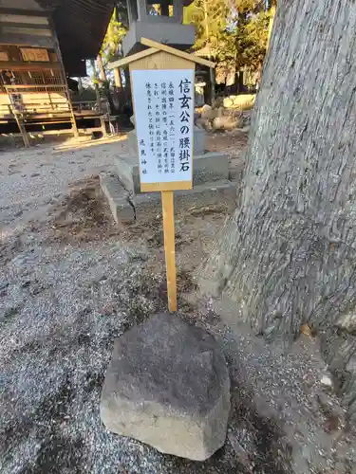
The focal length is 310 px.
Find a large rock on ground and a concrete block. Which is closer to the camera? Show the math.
Large rock on ground: pixel (167, 388), depth ~ 105.6 cm
Concrete block: pixel (199, 171), depth ~ 253.1 cm
Comparison: 105.6 < 253.1
Answer: large rock on ground
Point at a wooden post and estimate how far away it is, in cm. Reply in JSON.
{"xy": [170, 247], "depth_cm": 140.7}
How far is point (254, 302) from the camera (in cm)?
142.8
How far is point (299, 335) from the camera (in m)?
1.374
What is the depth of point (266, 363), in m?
1.327
